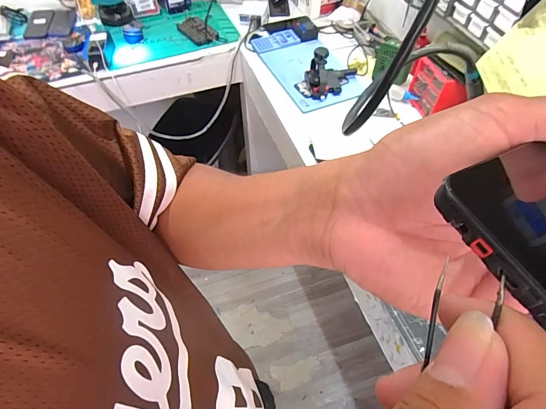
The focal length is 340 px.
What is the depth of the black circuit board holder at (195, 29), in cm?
115.8
